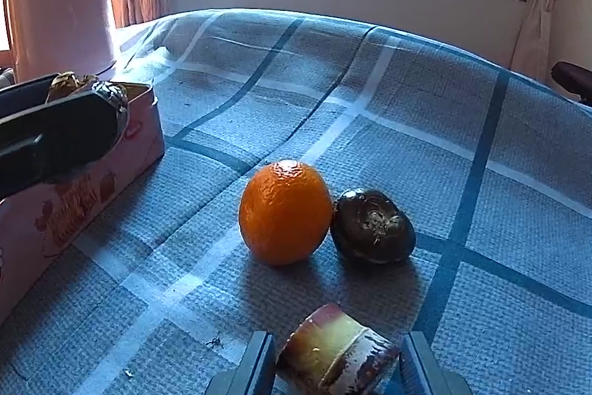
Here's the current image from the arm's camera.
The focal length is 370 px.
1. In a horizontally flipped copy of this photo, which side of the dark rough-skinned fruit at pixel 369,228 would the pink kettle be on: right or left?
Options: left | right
right
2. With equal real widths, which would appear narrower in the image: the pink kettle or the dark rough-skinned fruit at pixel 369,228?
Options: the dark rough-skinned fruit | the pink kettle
the pink kettle
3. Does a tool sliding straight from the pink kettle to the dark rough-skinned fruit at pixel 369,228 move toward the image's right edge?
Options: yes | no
yes
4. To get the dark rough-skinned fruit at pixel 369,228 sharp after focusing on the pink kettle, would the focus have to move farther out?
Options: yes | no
no
